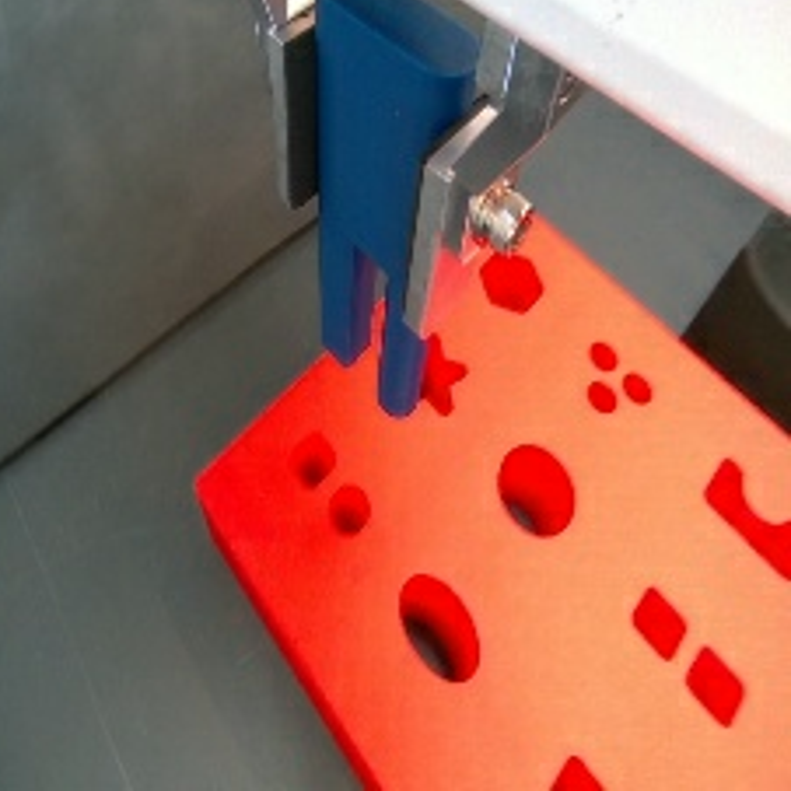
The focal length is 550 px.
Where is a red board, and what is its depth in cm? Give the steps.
Location: (568, 568)
Opposite edges: (327, 716), (778, 433)
Apparent size = sqrt((778 - 327)**2 + (716 - 433)**2) = 532 px
Real size ~ 24.1 cm
Distance from the camera = focal length * real size / apparent size = 550 * 24.1 / 532 = 24.9 cm
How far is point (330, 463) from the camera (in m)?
0.269
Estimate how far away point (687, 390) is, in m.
0.279
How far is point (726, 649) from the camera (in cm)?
22.4
